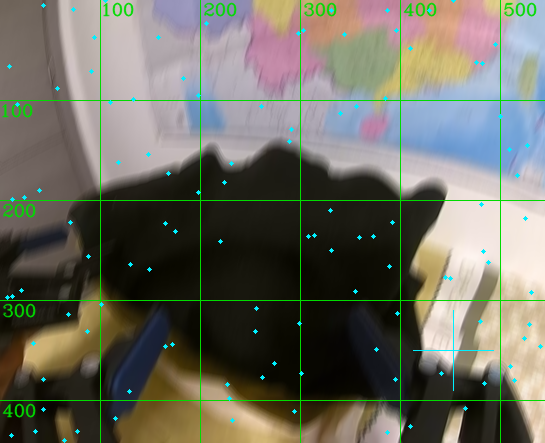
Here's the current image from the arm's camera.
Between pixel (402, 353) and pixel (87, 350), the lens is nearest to pixel (402, 353).
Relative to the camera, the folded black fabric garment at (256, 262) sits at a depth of 6.0 inches.
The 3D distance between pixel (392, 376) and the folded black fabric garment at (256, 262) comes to 4.0 inches.
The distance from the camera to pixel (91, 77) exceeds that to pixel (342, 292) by 24.1 inches.
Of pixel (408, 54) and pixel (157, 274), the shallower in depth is pixel (157, 274).
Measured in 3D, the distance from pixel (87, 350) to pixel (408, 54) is 19.8 inches.
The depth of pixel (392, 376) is 2.6 inches.
